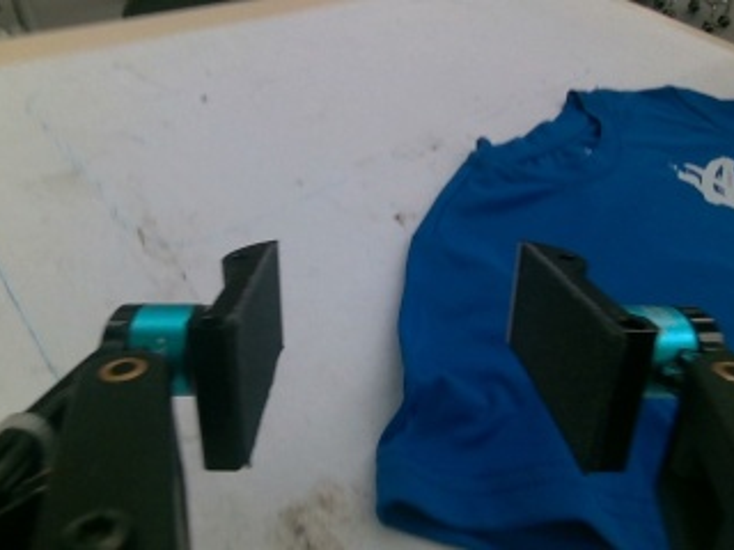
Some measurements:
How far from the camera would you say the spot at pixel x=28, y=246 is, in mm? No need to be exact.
217 millimeters
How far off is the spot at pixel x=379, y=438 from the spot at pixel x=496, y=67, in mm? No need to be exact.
342 millimeters
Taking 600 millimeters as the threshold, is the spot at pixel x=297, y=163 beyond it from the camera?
No
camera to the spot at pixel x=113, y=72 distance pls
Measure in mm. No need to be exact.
324 millimeters
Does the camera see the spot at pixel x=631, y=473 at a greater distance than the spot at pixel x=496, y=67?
No
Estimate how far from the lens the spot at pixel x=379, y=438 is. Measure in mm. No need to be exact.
182 millimeters
